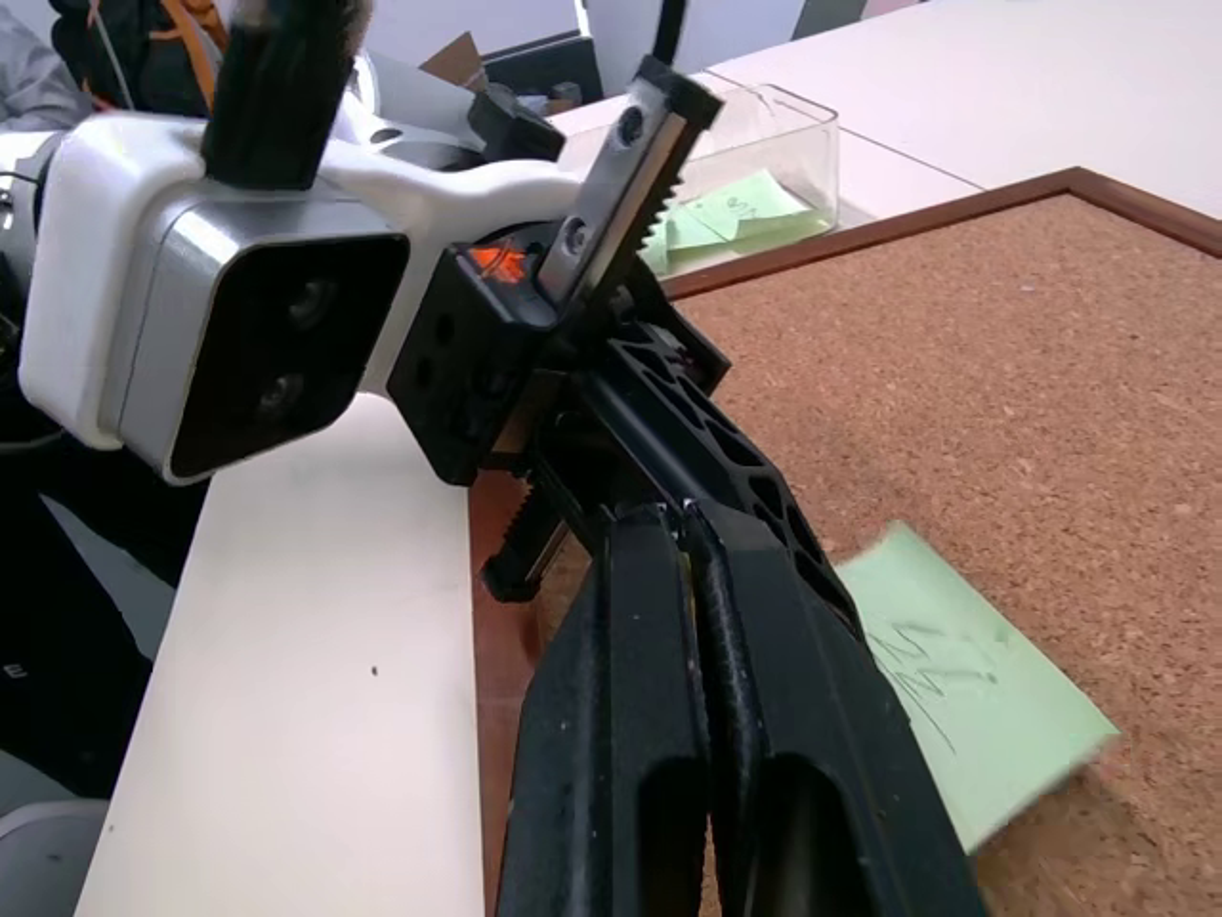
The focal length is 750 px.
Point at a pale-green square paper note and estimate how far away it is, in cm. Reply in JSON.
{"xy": [965, 675], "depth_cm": 15.2}
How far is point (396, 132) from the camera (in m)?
0.159
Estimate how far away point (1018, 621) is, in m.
0.165
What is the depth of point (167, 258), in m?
0.093
